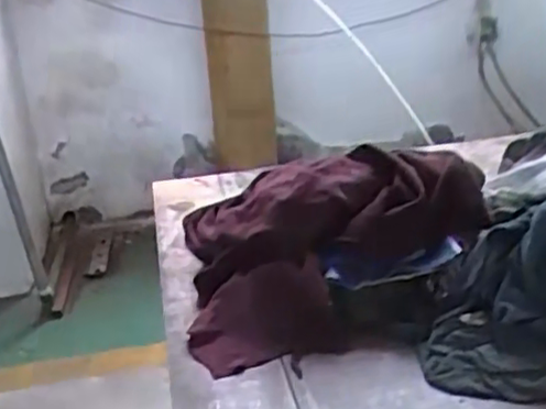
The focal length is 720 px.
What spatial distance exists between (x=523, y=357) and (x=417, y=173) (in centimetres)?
23.7

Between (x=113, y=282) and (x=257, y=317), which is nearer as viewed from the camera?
(x=257, y=317)

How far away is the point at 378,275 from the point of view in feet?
2.311

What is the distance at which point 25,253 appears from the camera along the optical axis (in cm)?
184.2

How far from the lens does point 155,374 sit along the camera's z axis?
1583 millimetres

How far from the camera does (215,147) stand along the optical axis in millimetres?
2214

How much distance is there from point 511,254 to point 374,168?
7.47 inches

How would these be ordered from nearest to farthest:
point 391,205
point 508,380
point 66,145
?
1. point 508,380
2. point 391,205
3. point 66,145

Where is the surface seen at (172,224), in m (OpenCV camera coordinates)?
(-0.137, 0.028, 0.979)

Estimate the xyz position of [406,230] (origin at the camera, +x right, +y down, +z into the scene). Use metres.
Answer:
(0.134, 0.026, 0.729)

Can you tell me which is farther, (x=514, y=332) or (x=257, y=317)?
(x=257, y=317)

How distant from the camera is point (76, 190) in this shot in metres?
2.381

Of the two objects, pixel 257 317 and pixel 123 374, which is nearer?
pixel 257 317

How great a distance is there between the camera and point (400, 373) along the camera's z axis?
0.648 m

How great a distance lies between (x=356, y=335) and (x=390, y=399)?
0.084 metres

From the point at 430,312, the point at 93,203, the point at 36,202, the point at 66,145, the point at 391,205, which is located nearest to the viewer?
the point at 430,312

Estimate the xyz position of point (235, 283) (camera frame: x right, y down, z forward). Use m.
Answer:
(-0.039, 0.080, 0.735)

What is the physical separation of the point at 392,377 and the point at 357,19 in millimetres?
2012

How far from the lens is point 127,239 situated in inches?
90.70

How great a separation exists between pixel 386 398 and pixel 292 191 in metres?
0.240

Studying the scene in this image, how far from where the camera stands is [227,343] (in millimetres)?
695

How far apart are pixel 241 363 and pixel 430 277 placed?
0.201 m

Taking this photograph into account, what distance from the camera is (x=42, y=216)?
1.852 metres
